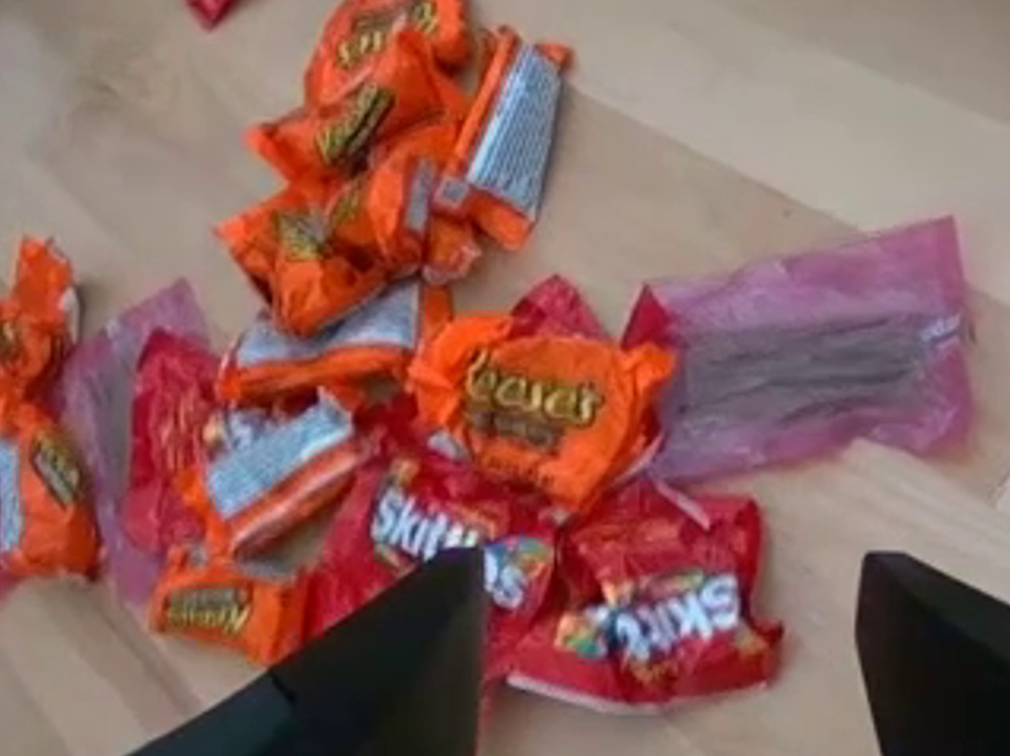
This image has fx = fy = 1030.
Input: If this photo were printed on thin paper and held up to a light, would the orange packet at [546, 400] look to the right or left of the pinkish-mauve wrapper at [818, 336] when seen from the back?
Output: right
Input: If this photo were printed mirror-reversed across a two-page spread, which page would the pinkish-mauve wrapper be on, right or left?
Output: left
